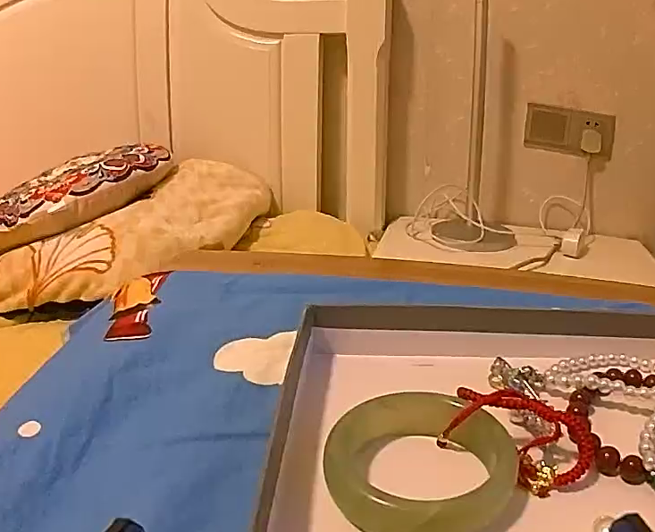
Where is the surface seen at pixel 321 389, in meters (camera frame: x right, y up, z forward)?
(-0.003, -0.062, 0.275)

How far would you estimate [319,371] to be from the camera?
287mm

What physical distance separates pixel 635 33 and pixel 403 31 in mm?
447

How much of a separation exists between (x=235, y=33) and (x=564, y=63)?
628 millimetres

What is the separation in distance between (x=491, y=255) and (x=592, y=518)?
2.387 feet

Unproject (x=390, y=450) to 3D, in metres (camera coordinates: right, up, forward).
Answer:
(0.027, -0.080, 0.231)

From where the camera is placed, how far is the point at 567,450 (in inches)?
8.88

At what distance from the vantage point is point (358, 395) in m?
0.27

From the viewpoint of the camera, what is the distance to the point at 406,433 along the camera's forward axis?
9.36 inches

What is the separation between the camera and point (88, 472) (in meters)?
0.22

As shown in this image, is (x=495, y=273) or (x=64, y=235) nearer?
(x=495, y=273)

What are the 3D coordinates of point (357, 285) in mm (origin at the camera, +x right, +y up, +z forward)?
(21, -14, 385)

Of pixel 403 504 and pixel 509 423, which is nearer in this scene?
pixel 403 504

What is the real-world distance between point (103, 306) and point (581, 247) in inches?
31.51

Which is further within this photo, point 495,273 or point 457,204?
point 457,204

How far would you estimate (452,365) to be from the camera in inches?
11.59

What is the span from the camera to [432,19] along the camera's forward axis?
0.97m

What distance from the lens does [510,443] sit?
0.21 m

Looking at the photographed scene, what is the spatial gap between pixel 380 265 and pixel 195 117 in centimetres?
79.2

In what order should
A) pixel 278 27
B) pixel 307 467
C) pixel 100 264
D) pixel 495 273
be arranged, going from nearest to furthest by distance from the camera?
1. pixel 307 467
2. pixel 495 273
3. pixel 100 264
4. pixel 278 27

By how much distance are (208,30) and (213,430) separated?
975 mm

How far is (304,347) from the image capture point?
11.07 inches

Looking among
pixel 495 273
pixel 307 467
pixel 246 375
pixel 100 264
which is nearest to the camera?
pixel 307 467
